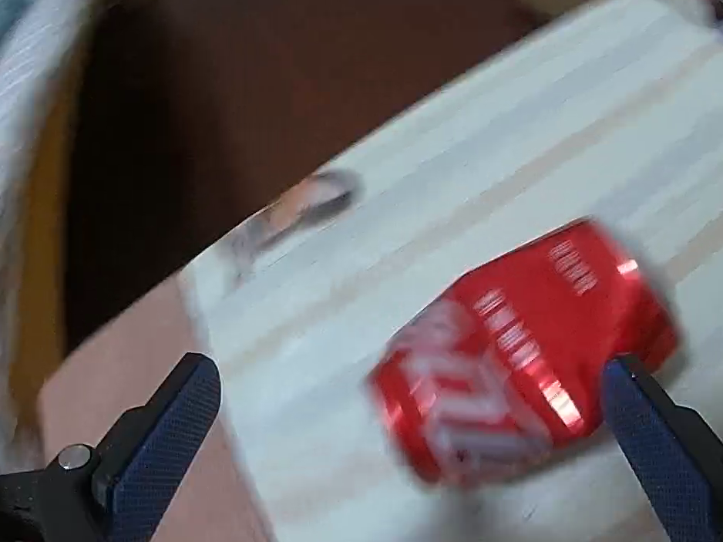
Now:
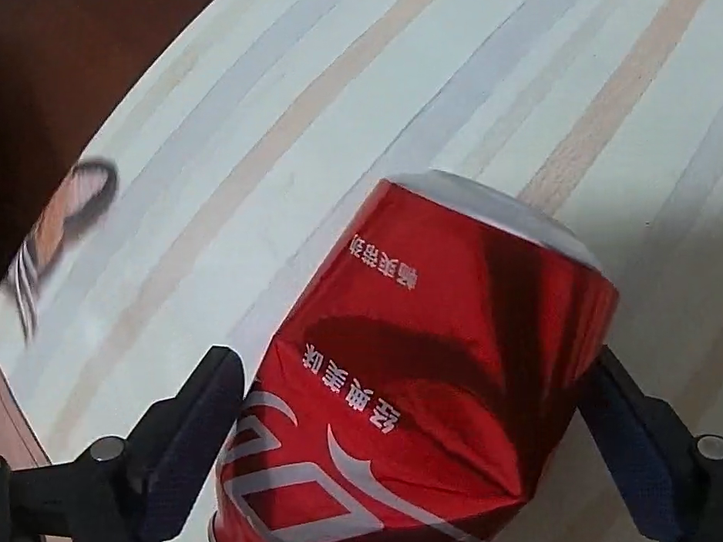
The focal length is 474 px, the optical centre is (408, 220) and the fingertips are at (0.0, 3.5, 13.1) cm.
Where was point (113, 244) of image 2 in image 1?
[342, 237]
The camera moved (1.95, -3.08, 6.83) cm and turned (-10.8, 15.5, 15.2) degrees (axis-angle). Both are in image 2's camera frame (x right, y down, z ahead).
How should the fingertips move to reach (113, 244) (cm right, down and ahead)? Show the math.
Same point in image 1: (342, 237)
Lens distortion: too large to triangulate
Depth ~ 16.6 cm
Right of the camera ~ -12.0 cm
Down from the camera ~ 1.0 cm
From the fingertips = (right, down, depth) - fingertips = (-12.0, 1.0, 16.6) - (0.0, 3.5, 13.1) = (-12.0, -2.5, 3.5) cm
Between the fingers? no
